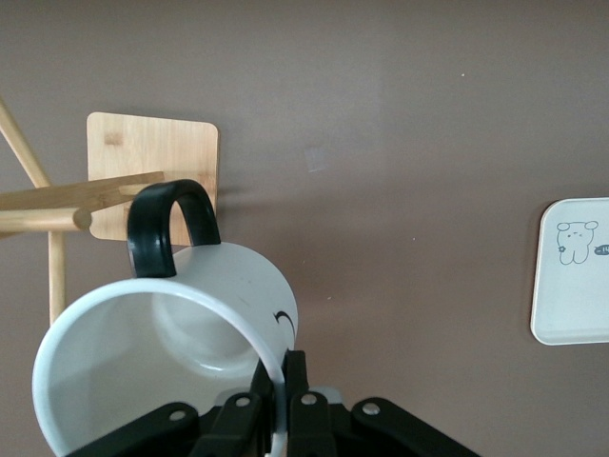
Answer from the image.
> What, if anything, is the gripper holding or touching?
The rim of a white mug
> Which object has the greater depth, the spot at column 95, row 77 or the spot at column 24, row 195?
The spot at column 95, row 77.
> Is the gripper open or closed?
The gripper is nearly closed, with its fingers on either side of a thin rim.
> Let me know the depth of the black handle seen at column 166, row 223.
13.3 cm.
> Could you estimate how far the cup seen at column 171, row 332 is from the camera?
21.1 cm.
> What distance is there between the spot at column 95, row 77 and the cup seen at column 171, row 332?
38.5 cm.
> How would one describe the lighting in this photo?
Dim and soft, with faint shadows
